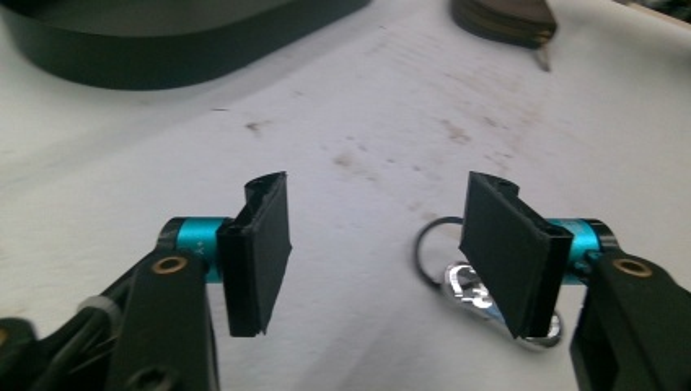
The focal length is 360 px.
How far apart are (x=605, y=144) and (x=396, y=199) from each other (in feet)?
0.525

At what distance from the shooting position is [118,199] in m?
0.145

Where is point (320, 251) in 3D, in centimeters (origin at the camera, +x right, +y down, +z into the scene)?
(-1.0, 2.3, 14.5)

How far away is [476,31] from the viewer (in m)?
0.308

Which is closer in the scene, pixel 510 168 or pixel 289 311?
pixel 289 311

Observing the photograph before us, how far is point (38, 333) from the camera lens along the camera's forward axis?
0.362 feet

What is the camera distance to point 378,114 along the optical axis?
0.688 ft

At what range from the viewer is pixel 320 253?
0.475 ft

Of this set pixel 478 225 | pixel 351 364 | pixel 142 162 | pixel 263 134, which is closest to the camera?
pixel 478 225

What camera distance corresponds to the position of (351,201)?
16.5 centimetres

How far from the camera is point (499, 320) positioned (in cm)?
13.4

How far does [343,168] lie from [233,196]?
2.13 inches

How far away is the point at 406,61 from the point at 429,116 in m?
0.063

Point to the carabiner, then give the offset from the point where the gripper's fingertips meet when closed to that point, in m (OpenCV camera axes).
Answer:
(463, 282), offset (0.037, 0.027, 0.026)

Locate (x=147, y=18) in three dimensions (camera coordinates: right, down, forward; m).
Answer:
(-0.133, -0.119, 0.235)

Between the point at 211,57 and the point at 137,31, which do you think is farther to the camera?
the point at 137,31

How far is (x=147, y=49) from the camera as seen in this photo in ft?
0.571
